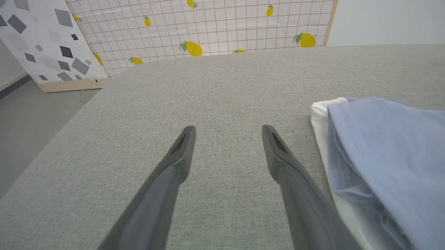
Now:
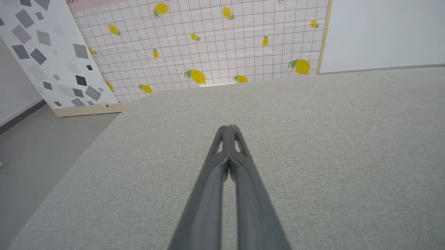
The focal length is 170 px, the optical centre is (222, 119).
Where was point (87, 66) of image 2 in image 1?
[71, 35]
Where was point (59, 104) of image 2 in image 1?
[45, 78]
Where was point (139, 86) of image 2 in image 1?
[130, 59]
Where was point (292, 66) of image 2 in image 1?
[297, 41]
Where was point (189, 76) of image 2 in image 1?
[184, 49]
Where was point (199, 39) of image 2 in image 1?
[195, 5]
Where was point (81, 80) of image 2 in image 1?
[67, 51]
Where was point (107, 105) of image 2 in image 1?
[96, 80]
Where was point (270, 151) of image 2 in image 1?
[285, 124]
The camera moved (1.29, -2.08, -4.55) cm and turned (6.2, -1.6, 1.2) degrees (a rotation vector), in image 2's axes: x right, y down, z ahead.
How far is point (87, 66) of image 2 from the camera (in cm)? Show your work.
In image 1: (71, 35)
Lens distortion: too large to triangulate
Estimated depth ≈ 94.9 cm
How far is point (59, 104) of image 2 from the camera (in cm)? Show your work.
In image 1: (45, 78)
Lens distortion: too large to triangulate
Estimated depth ≈ 112.2 cm
